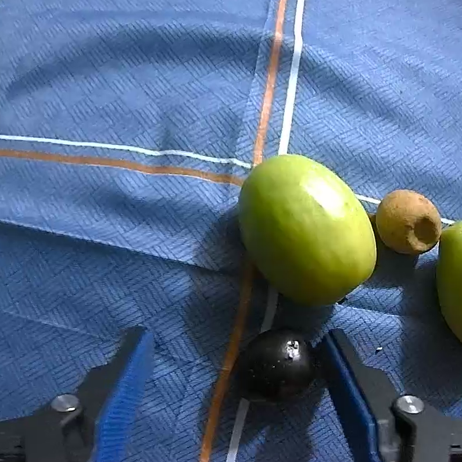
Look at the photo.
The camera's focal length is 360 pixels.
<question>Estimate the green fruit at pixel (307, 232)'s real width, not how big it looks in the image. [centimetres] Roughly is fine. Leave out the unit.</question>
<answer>4</answer>
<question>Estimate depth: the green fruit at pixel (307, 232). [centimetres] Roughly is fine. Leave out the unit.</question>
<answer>10</answer>
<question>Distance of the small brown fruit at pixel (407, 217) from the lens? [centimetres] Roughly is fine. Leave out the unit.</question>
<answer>11</answer>
